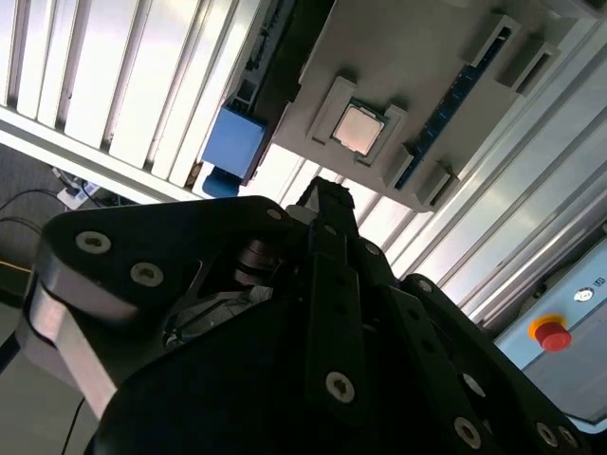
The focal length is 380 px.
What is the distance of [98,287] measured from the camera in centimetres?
6.7

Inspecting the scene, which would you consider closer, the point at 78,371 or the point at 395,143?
the point at 78,371

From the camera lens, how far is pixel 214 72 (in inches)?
11.85

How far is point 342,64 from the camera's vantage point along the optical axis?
0.936 ft

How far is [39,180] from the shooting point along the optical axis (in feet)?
4.217

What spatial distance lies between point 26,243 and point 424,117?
5.334ft

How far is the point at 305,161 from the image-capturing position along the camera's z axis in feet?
1.110

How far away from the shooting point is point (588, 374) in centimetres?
43.0

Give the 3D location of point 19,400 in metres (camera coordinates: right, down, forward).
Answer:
(-0.800, 0.496, 1.054)

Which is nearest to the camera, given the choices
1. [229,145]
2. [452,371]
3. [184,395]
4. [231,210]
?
[184,395]

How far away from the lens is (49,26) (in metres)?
0.287

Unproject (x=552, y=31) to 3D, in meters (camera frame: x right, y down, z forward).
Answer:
(0.182, -0.141, 0.270)

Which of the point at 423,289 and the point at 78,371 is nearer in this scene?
the point at 78,371

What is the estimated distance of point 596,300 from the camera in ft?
1.195

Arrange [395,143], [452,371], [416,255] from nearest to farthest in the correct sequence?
[452,371]
[395,143]
[416,255]

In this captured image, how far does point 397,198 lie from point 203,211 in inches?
10.74

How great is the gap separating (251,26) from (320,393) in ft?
0.935

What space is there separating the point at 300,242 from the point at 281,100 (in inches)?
2.83

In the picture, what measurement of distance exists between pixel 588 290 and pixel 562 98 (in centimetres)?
18.7

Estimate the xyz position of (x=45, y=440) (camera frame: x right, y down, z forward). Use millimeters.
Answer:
(-674, 566, 980)

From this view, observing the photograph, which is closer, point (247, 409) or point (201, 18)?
point (247, 409)

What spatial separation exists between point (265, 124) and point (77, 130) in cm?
25.1

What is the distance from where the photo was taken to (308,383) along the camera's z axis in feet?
0.202
